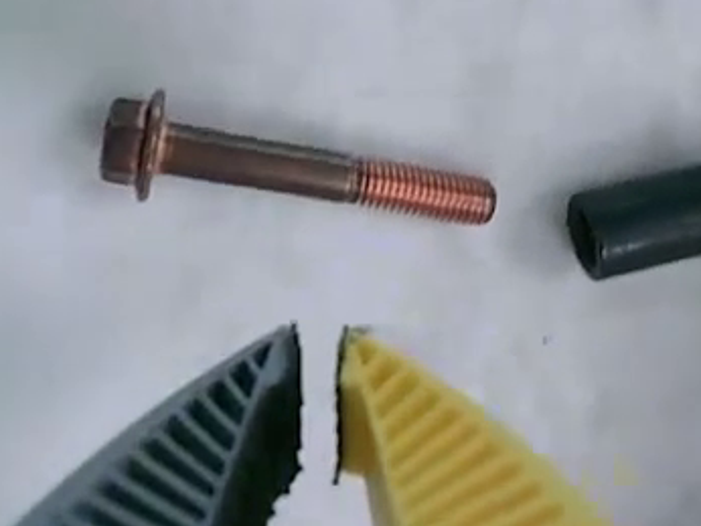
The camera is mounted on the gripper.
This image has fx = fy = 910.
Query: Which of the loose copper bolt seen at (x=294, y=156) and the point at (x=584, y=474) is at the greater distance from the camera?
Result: The farther one is the point at (x=584, y=474).
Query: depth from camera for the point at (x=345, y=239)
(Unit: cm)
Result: 19.4 centimeters from the camera.
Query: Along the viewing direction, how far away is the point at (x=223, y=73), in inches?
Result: It's roughly 7.3 inches from the lens.
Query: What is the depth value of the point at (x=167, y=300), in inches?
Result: It's roughly 7.6 inches from the lens.
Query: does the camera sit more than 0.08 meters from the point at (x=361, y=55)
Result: Yes.
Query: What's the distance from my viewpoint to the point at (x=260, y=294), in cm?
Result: I'd estimate 19.4 centimeters.
